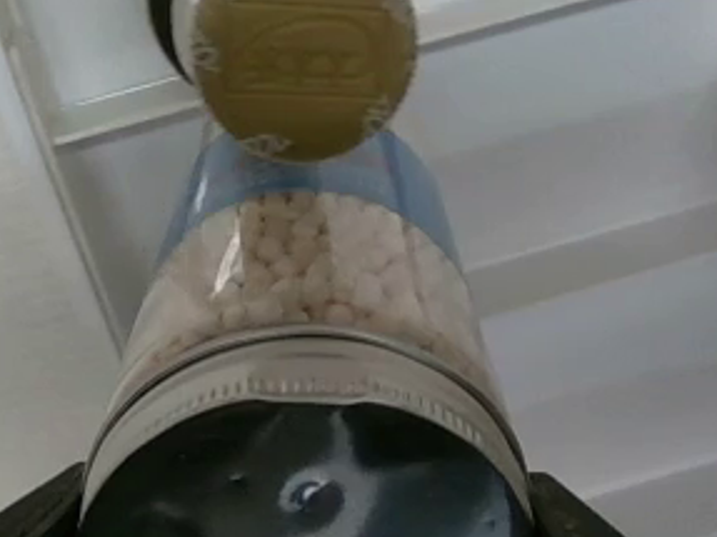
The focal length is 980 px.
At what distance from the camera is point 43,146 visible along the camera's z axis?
23.7 cm

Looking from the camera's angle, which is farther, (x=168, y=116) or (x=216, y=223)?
(x=168, y=116)

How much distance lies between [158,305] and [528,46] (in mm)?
178

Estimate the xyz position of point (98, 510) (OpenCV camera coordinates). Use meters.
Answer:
(-0.031, 0.028, 0.112)

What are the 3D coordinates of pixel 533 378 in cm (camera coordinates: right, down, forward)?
(5.9, 3.7, 32.8)

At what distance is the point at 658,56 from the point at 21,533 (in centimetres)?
24.1

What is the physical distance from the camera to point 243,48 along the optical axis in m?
0.119

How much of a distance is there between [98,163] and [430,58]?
0.096 m

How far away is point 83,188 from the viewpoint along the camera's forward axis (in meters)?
0.273

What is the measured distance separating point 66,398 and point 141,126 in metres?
0.093

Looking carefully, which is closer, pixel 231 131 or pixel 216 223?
pixel 231 131

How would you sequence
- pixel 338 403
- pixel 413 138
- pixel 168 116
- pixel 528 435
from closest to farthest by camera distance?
pixel 338 403, pixel 168 116, pixel 413 138, pixel 528 435

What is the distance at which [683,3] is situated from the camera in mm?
290

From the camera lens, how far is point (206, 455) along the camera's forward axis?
11.0 cm

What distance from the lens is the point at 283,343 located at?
4.66 inches

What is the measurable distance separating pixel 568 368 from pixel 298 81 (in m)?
0.228

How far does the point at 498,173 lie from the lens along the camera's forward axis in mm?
299

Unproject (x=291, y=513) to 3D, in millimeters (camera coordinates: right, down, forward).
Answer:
(-8, 29, 112)

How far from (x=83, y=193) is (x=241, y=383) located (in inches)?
6.97

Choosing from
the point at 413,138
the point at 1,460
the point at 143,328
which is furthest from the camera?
the point at 1,460

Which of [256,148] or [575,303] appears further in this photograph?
[575,303]

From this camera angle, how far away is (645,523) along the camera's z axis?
0.336m

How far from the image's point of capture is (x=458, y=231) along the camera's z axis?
0.303 m
